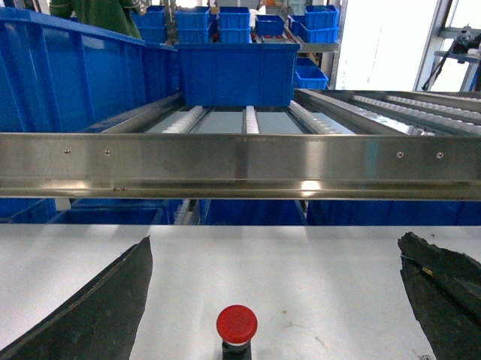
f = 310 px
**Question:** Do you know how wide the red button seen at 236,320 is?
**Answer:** 4 cm

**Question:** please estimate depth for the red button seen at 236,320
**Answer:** 28 cm

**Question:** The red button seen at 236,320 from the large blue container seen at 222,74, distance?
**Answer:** 73 cm

